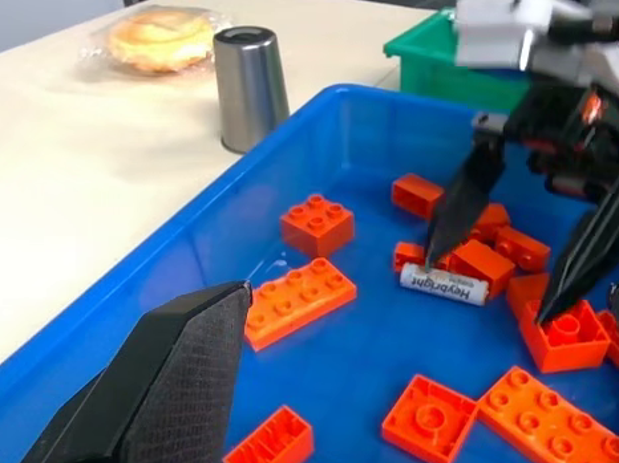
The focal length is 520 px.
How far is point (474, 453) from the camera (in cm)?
21.1
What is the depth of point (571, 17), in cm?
19.0
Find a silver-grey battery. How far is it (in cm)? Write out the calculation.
Pixel: (247, 64)
Endpoints: (218, 92), (284, 85)
Apparent size = sqrt((284 - 218)^2 + (92 - 85)^2) = 66 px
Real size: about 4.9 cm
Depth = focal length * real size / apparent size = 520 * 4.9 / 66 = 38.6 cm
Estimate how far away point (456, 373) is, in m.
0.241
